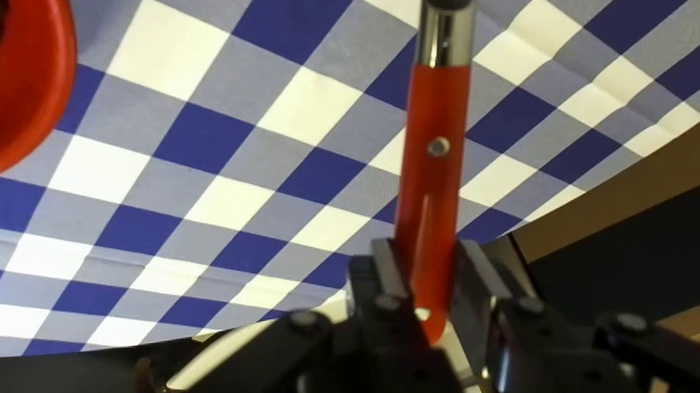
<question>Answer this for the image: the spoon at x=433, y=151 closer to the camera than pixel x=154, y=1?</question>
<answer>yes</answer>
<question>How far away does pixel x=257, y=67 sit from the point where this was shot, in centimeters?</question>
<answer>It's 27.5 centimeters away.</answer>
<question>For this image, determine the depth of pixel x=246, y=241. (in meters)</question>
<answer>Roughly 0.388 meters from the viewpoint.</answer>
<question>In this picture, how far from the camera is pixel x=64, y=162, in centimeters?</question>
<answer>About 29.2 centimeters.</answer>
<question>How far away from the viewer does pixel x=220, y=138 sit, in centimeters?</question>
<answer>Somewhere near 30.5 centimeters.</answer>
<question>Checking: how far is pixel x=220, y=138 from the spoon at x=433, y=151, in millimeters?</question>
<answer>My estimate is 182 millimeters.</answer>
